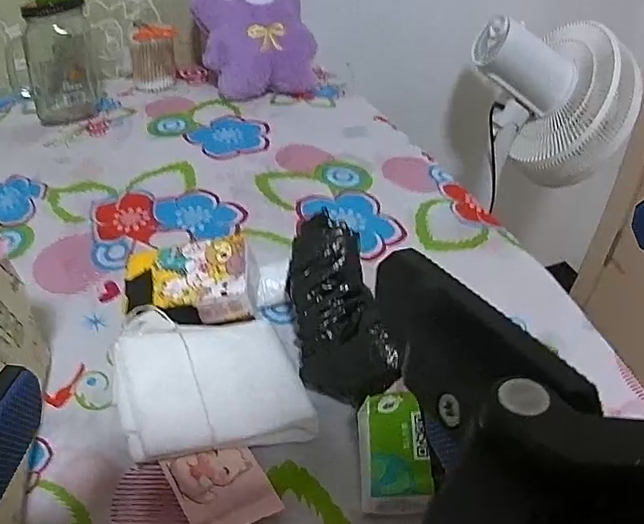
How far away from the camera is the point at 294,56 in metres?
0.529

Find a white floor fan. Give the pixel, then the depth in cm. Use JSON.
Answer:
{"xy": [569, 107], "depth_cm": 64.4}

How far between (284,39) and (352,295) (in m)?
0.377

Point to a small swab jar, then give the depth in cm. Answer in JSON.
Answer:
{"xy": [153, 59], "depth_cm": 52.4}

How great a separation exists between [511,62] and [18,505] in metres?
0.727

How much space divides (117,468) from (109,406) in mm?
37

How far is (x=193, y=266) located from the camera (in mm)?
267

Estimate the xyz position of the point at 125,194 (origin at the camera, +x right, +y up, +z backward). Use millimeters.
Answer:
(-156, 53, -367)

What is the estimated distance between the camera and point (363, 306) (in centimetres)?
25.0

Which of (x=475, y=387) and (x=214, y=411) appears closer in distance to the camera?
(x=475, y=387)

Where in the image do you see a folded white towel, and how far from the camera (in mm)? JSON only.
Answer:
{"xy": [217, 387], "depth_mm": 211}

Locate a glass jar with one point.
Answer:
[61,59]

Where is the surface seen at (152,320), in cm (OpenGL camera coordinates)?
(-8.2, -2.9, -22.9)

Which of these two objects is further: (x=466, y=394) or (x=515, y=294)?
(x=515, y=294)

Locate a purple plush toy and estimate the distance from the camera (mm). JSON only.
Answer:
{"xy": [253, 27], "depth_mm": 503}

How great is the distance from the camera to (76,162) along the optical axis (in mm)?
407

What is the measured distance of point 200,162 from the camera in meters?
0.417

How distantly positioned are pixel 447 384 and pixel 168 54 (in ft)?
1.854

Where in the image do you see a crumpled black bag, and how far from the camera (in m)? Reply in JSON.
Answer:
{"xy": [333, 315], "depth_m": 0.250}

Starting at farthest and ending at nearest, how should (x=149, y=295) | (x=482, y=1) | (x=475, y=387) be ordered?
(x=482, y=1) > (x=149, y=295) > (x=475, y=387)

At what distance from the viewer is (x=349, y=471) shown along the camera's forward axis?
215 millimetres

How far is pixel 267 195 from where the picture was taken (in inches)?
15.07

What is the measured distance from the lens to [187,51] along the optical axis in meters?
0.610
